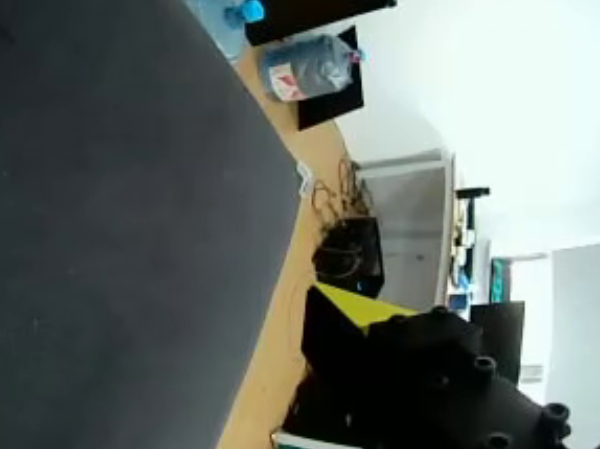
[INFO] nearest pick (the spot at pixel <237, 161>, the spot at pixel <116, 299>): the spot at pixel <116, 299>
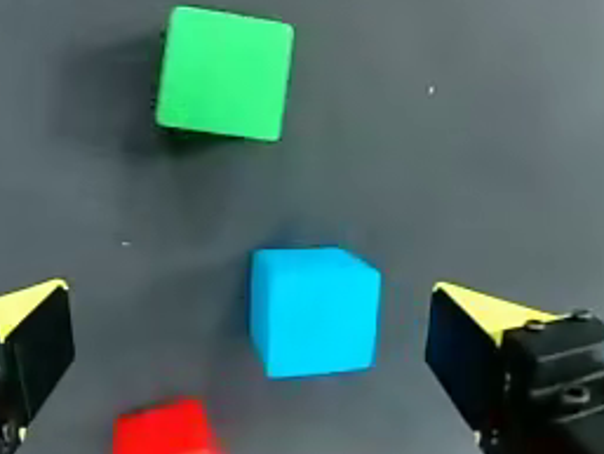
[INFO] nearest pick (the spot at pixel <92, 262>, the green cube near <226, 74>): the green cube near <226, 74>
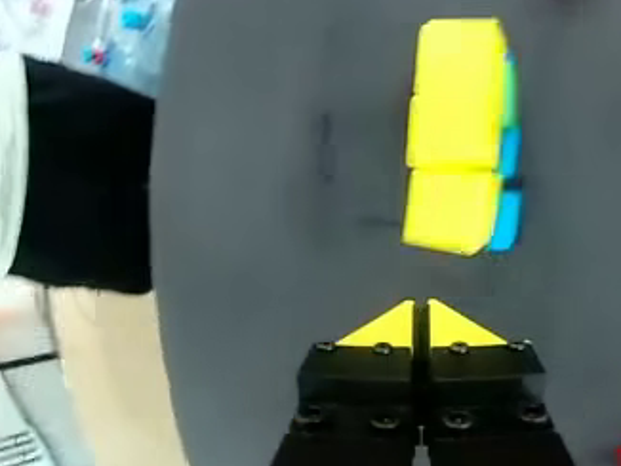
[INFO] nearest pick (the yellow cubes near <458, 96>, the spot at pixel <248, 398>): the yellow cubes near <458, 96>
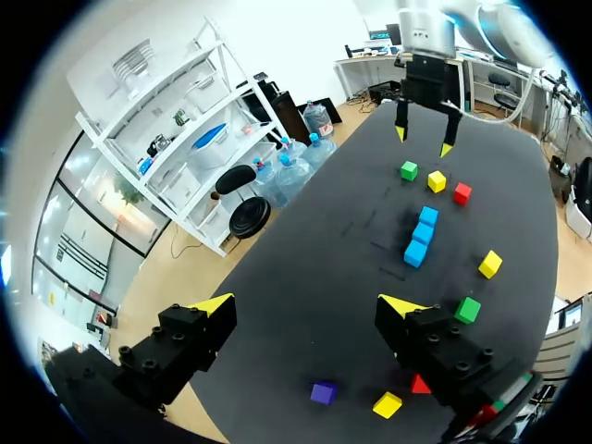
[INFO] nearest pick (the spot at pixel <218, 269>, the spot at pixel <456, 290>): the spot at pixel <456, 290>
